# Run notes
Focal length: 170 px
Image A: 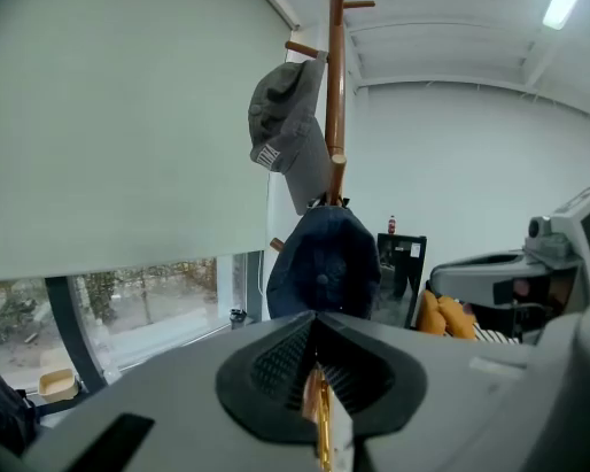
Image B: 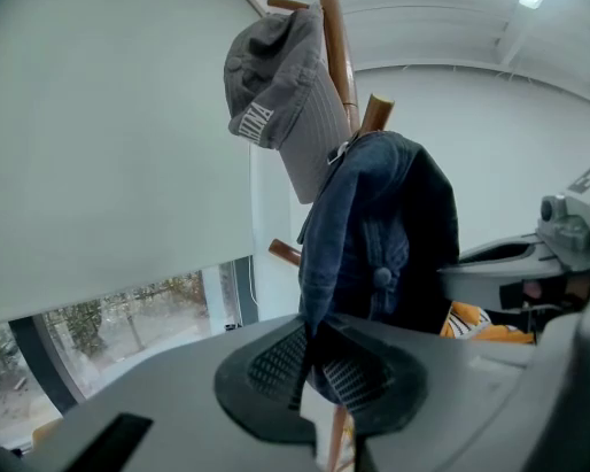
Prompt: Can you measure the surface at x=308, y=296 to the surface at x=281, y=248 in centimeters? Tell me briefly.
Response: The distance is about 10.4 centimeters.

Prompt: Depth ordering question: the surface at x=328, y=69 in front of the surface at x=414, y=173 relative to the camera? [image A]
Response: yes

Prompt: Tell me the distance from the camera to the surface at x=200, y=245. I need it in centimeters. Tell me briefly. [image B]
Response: It's roughly 60.5 centimeters from the lens.

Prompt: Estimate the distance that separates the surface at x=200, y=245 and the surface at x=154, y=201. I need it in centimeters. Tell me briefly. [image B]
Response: 22.2 centimeters or so.

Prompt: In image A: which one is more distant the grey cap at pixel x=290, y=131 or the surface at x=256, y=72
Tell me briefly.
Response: Looks like the surface at x=256, y=72.

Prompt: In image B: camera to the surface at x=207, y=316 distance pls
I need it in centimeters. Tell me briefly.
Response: 107.2 centimeters from the camera.

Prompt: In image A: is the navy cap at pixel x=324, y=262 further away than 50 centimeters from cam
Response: no

